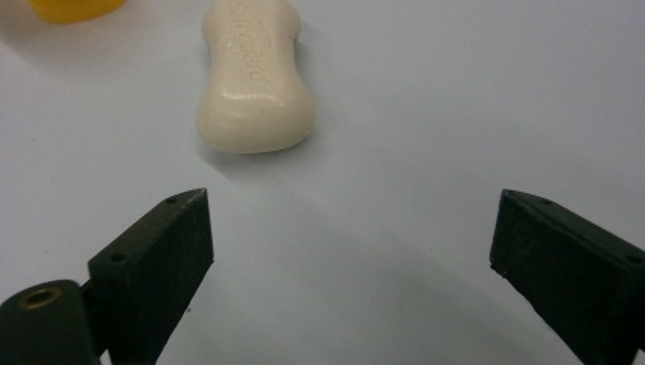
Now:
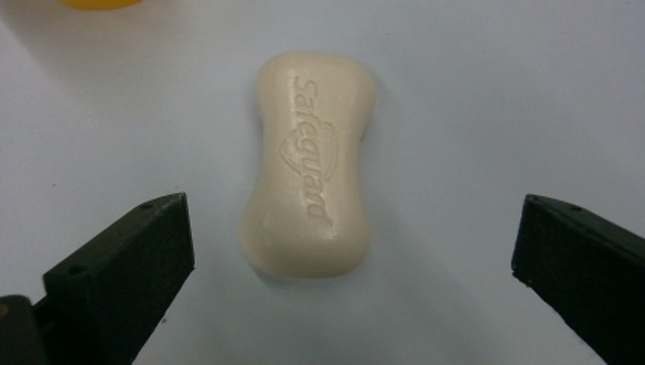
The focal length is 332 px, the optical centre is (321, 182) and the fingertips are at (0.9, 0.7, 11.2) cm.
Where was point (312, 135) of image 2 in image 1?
[246, 32]
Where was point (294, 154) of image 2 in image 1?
[233, 44]
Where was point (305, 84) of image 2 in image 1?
[236, 4]
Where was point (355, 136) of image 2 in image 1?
[283, 32]
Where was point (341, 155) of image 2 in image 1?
[273, 41]
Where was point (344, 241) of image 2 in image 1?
[286, 95]
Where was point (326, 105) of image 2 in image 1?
[255, 13]
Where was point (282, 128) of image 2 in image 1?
[221, 32]
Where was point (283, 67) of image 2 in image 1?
[219, 2]
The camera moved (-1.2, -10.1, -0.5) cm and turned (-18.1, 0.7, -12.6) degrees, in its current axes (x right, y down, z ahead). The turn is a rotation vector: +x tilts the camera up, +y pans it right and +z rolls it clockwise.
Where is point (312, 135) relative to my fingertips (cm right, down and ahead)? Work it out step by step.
In image 1: (246, 32)
Lens distortion: small
With the camera's turn undone = (246, 32) rotated by (18.1, -0.7, 12.6) degrees = (279, -140)
Disparity in y = -140 - 135 = -275 px
Pixels from centre = -140 - 182 = -322 px
Depth = (focal length * move down - pixels from centre * move ahead) / disparity = (332 * (-10.1) - (-322) * (-0.5)) / (-275) = (-3353.2 - 161) / (-275) = -3514.2 / (-275) = 12.8 cm
Right of the camera = (x - centre x) * depth / focal length = (312 - 321) * 12.8 / 332 = -0.3 cm
Down from the camera = (y - centre y) * depth / focal length = (135 - 182) * 12.8 / 332 = -1.8 cm
From the fingertips = (right, down, depth) - fingertips = (-0.3, -1.8, 12.8) - (0.9, 0.7, 11.2) = (-1.2, -2.5, 1.6) cm
Would closing now pinch that exact spot? no
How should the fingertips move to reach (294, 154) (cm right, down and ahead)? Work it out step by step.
In image 1: (233, 44)
Lens distortion: small
With the camera's turn undone = (233, 44) rotated by (18.1, -0.7, 12.6) degrees = (261, -126)
Disparity in y = -126 - 154 = -280 px
Pixels from centre = -126 - 182 = -308 px
Depth = (focal length * move down - pixels from centre * move ahead) / disparity = (332 * (-10.1) - (-308) * (-0.5)) / (-280) = (-3353.2 - 154) / (-280) = -3507.2 / (-280) = 12.5 cm
Right of the camera = (x - centre x) * depth / focal length = (294 - 321) * 12.5 / 332 = -1.0 cm
Down from the camera = (y - centre y) * depth / focal length = (154 - 182) * 12.5 / 332 = -1.1 cm
From the fingertips = (right, down, depth) - fingertips = (-1.0, -1.1, 12.5) - (0.9, 0.7, 11.2) = (-1.9, -1.8, 1.3) cm
Would closing now pinch that exact spot? no
